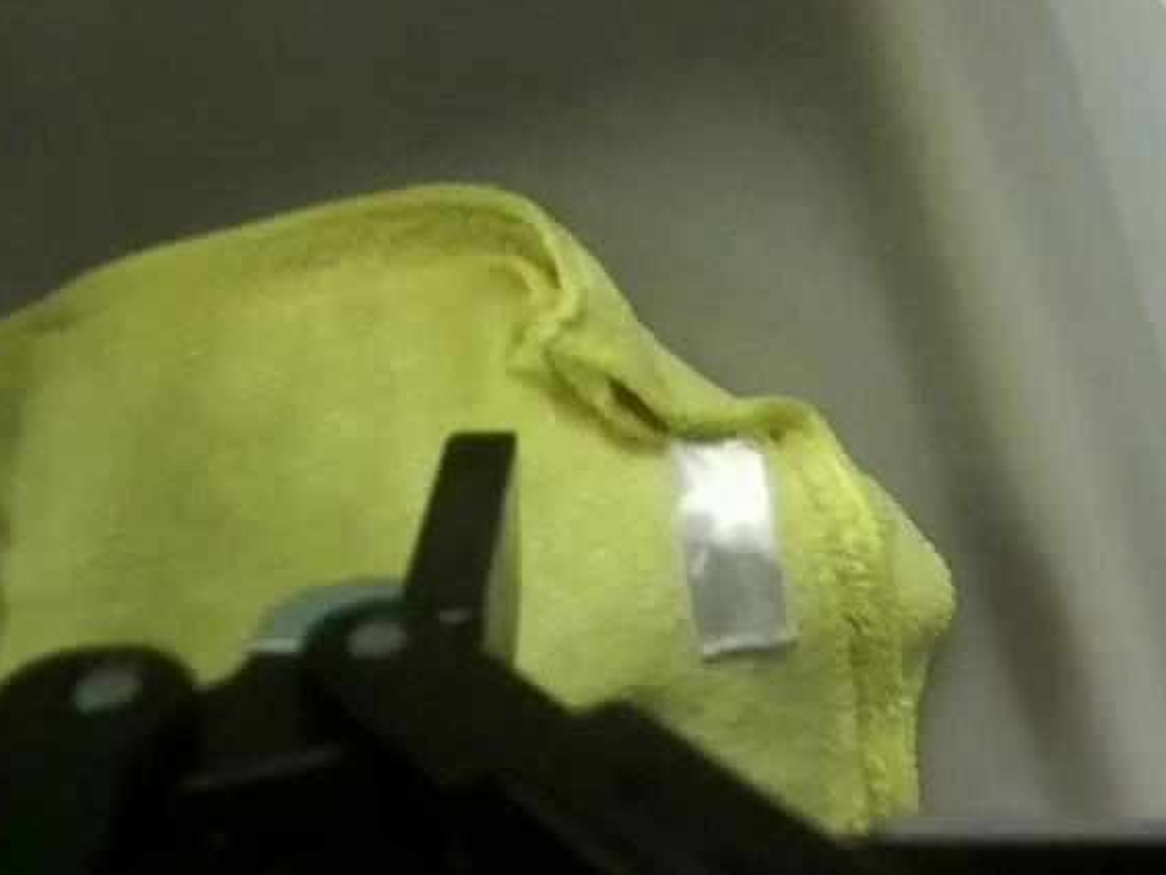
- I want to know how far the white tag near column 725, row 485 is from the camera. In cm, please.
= 25.9
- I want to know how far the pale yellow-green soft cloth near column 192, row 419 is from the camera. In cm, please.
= 25.5
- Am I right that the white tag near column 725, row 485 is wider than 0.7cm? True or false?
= true
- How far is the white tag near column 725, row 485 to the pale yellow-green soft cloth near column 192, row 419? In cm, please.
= 9.1
